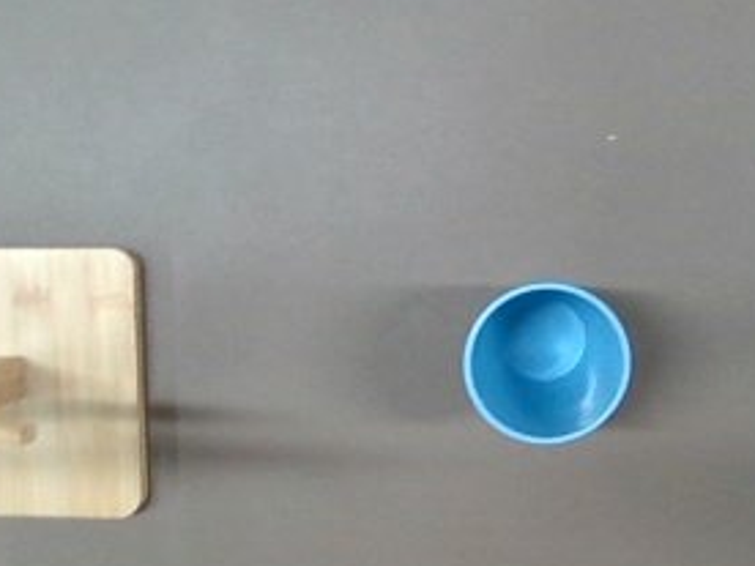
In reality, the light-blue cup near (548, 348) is 89 mm wide.
